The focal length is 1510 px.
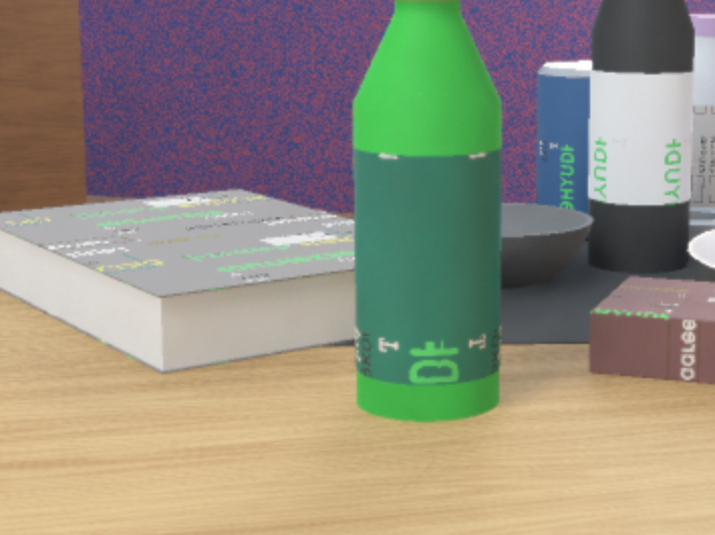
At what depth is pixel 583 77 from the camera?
0.931 metres

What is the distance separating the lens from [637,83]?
2.749 feet

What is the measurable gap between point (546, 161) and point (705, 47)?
0.430 feet

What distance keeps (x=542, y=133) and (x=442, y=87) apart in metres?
0.395

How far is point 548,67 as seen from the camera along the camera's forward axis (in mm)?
953

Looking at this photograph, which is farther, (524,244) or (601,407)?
(524,244)

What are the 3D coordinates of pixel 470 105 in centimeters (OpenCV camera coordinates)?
(4.3, -6.2, 57.8)

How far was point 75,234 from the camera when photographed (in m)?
0.807

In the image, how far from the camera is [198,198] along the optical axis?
92.0cm

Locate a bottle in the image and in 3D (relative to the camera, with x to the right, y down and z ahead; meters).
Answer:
[427, 212], at (0.027, -0.021, 0.581)

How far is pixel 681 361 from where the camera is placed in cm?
64.1

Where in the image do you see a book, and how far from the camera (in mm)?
(180, 274), 706 mm

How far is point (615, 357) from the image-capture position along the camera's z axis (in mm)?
653

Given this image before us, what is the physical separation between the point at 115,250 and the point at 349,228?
0.127 m

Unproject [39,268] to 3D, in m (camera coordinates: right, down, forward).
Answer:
(-0.160, 0.000, 0.788)

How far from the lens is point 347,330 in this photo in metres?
0.720

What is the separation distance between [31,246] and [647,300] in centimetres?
32.2
